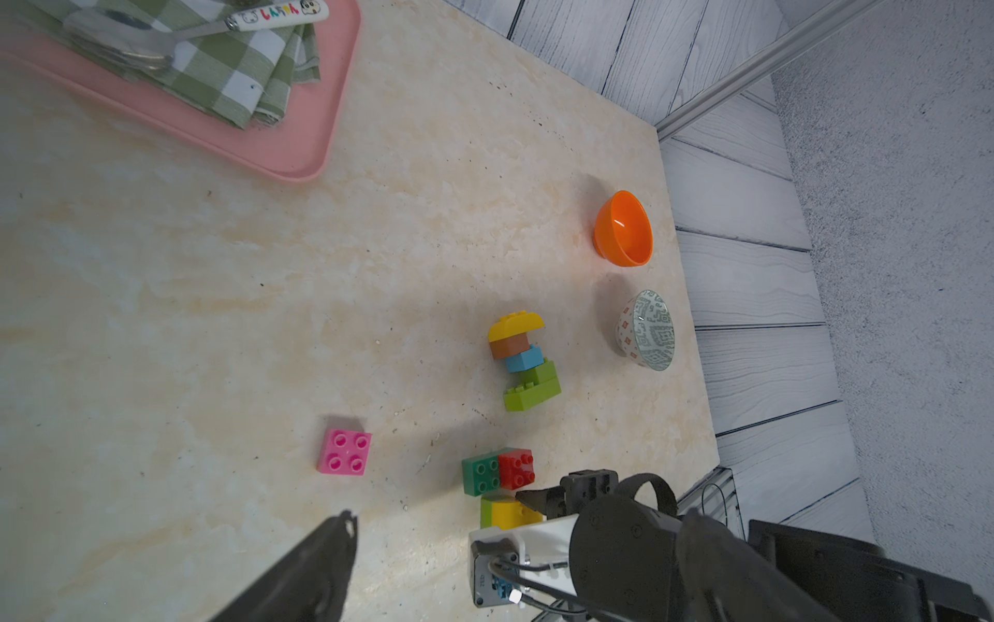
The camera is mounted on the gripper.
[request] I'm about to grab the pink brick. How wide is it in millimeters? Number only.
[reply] 34
